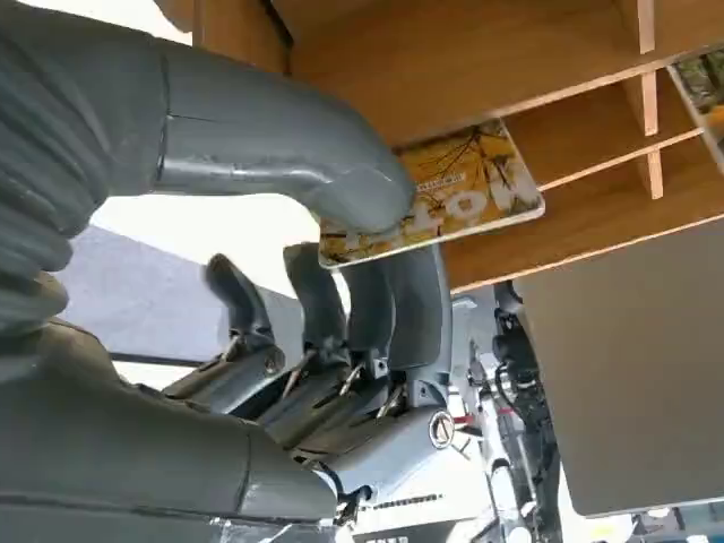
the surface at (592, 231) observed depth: 6 in
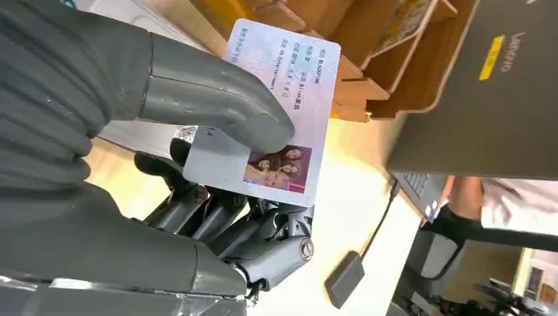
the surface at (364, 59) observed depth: 8 in
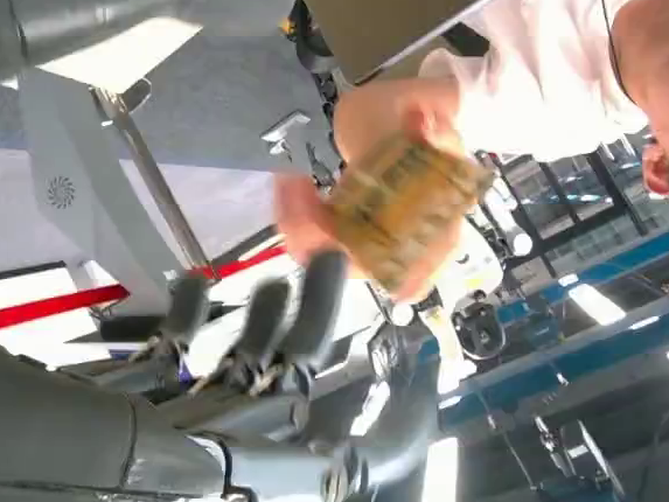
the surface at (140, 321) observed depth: 51 in
